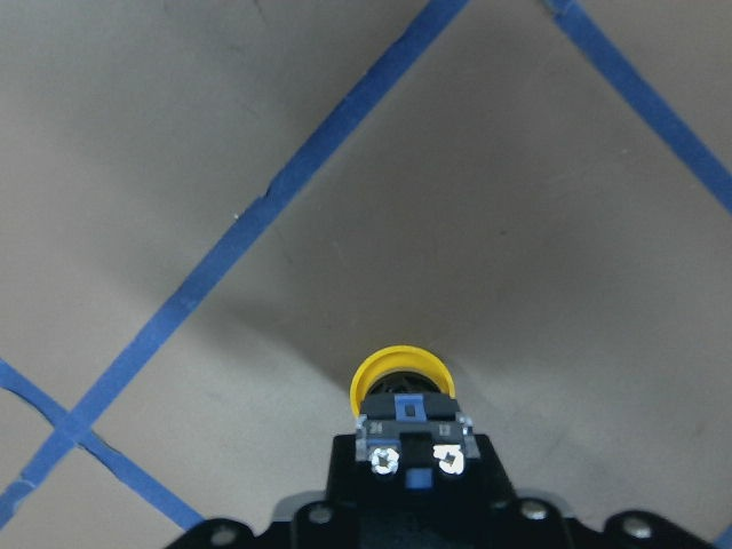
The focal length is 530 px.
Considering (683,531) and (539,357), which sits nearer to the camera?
(683,531)

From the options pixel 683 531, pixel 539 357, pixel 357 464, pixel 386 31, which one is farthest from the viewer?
pixel 539 357

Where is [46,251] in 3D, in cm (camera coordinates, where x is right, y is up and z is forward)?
(-12.3, 1.0, 20.1)

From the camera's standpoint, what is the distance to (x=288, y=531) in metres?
0.11

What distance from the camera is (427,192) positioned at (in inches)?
7.87

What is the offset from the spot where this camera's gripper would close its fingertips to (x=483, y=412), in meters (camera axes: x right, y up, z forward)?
(0.034, 0.002, 0.056)

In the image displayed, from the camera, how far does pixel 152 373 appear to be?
0.21 metres

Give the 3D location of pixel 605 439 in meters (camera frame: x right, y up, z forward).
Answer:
(0.098, -0.067, 0.219)

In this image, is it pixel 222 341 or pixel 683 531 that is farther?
pixel 222 341

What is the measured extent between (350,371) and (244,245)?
0.212 feet

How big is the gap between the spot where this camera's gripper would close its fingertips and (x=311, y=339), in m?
0.07

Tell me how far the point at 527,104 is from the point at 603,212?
50mm

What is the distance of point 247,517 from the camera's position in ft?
0.73

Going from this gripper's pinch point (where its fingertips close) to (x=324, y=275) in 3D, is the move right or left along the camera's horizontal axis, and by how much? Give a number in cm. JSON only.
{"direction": "left", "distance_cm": 3.0}

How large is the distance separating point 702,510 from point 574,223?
13.8 centimetres

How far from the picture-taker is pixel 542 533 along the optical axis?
0.345 ft

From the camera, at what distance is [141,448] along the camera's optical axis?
0.22 meters

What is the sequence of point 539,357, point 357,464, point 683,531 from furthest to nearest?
1. point 539,357
2. point 357,464
3. point 683,531

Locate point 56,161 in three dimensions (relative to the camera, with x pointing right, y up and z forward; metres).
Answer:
(-0.115, 0.042, 0.196)

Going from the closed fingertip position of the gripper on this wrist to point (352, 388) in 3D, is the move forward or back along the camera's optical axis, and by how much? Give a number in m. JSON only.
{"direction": "forward", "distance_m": 0.034}

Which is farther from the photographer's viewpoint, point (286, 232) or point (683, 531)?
point (286, 232)

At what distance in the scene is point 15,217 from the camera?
0.20 metres

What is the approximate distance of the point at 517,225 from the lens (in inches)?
7.98

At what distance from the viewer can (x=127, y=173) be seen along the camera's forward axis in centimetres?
19.7

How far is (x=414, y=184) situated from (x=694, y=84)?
0.358 ft

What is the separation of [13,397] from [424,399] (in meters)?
0.17

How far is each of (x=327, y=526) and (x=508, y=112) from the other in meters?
0.15
